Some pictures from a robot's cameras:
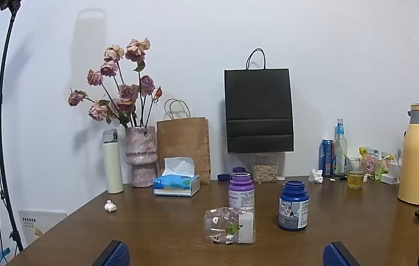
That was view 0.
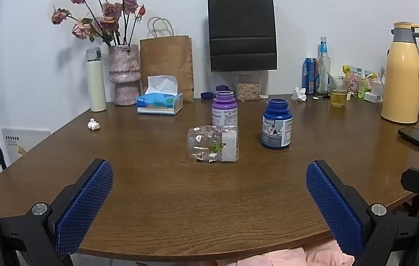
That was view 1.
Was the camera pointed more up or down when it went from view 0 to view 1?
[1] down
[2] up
1
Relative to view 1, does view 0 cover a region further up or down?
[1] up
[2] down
1
